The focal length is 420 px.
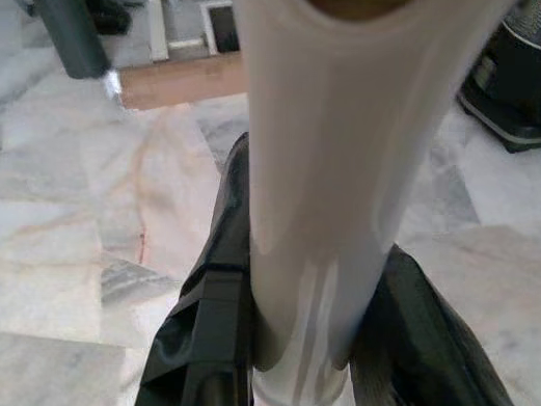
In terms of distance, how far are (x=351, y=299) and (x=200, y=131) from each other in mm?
1035

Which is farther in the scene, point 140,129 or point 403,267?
point 140,129

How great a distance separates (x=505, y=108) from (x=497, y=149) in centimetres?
9.8

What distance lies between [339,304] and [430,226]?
0.89m

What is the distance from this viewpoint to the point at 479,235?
0.88 metres

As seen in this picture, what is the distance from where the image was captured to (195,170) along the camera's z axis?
3.246ft

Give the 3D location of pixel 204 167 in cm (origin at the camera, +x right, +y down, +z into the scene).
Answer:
(-15.5, -8.2, 99.3)

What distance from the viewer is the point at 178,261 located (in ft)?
2.80

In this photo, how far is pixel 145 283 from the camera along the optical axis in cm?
82.7

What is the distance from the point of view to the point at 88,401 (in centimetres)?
70.5

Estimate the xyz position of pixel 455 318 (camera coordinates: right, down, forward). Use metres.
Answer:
(0.028, 0.017, 0.063)

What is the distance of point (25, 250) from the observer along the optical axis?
2.867ft

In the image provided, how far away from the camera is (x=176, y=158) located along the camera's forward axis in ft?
3.32

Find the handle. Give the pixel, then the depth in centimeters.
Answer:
(333, 163), 6.1 centimeters

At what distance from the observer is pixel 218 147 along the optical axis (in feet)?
3.38

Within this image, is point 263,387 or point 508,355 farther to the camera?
point 508,355

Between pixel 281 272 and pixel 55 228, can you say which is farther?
pixel 55 228

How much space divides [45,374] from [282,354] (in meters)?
0.81
